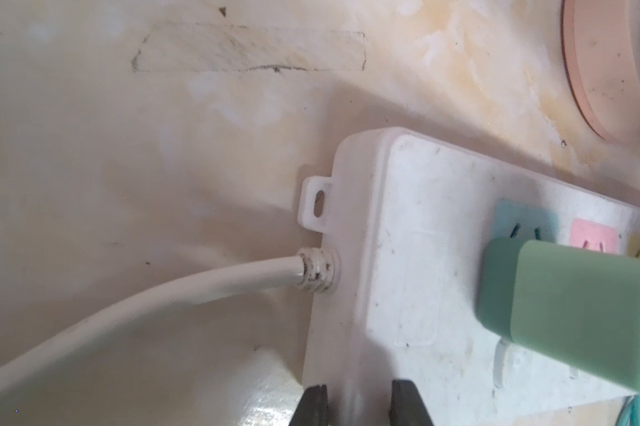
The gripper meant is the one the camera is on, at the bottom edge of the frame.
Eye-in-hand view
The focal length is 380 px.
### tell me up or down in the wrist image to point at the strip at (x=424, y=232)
up

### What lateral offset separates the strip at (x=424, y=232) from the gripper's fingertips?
0.020m right

